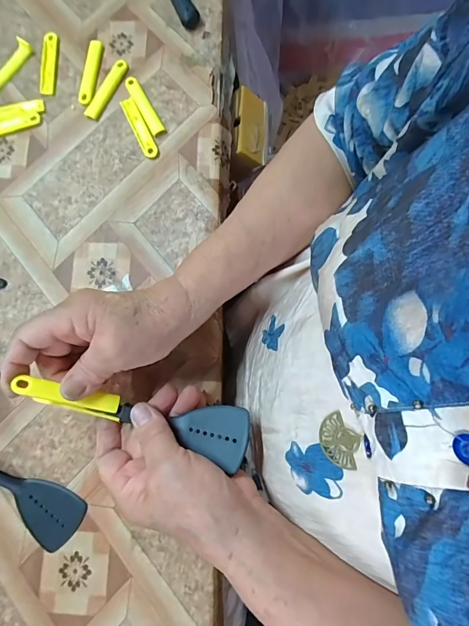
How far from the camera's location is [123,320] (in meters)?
0.252

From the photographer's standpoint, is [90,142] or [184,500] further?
[90,142]

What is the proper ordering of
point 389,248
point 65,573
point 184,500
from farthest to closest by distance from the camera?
point 65,573
point 184,500
point 389,248

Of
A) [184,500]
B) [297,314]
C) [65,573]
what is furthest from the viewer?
[65,573]

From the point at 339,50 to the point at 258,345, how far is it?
1.080 m

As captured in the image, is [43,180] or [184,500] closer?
[184,500]

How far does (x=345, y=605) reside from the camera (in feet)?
0.736

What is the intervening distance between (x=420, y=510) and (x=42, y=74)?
0.519m

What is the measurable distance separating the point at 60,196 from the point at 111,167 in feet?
0.196

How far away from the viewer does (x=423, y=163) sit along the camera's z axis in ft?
0.566

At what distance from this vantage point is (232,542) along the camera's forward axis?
0.229m

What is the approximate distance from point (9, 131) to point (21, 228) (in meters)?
0.111

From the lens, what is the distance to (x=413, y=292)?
16.3 centimetres

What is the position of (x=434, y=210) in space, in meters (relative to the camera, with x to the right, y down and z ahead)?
(0.086, -0.044, 0.156)

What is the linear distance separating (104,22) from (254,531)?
526mm

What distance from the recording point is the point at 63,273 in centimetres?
35.5

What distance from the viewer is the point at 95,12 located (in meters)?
0.414

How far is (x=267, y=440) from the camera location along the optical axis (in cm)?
28.3

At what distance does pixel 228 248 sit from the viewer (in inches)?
11.30

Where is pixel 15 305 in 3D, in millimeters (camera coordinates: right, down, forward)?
(-213, -7, 351)

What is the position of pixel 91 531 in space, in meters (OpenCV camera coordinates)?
(-0.123, 0.188, 0.311)

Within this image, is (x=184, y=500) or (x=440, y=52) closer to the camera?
(x=440, y=52)

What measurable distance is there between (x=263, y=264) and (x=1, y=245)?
26.7 centimetres
